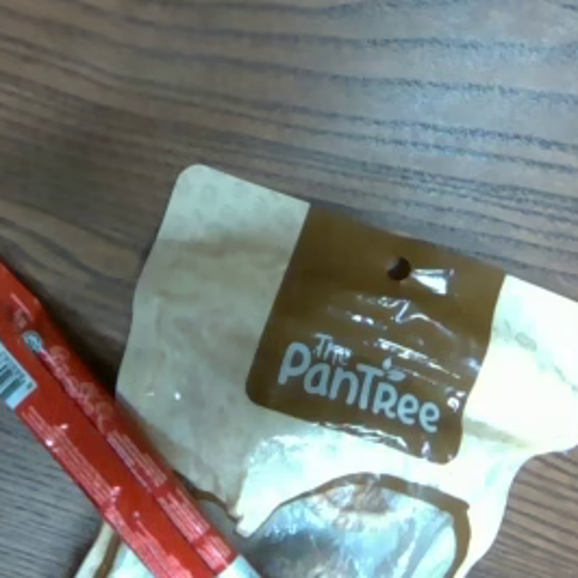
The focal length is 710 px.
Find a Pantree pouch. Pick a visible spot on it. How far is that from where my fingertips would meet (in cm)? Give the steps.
Where the fingertips would meet: at (288, 469), depth ≈ 9.5 cm
Pantree pouch: at (353, 372), depth ≈ 22.0 cm
Forward = object depth − fingertip depth = 22.0 − 9.5 = 12.5 cm
Right of the fingertips ≈ 1.9 cm
Down from the fingertips ≈ 1.4 cm
Straight-line distance = √(forward² + right² + down²) = √(12.5² + 1.9² + 1.4²) = 12.7 cm
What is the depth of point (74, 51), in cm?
22.5
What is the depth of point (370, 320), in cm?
22.2
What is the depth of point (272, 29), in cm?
22.5
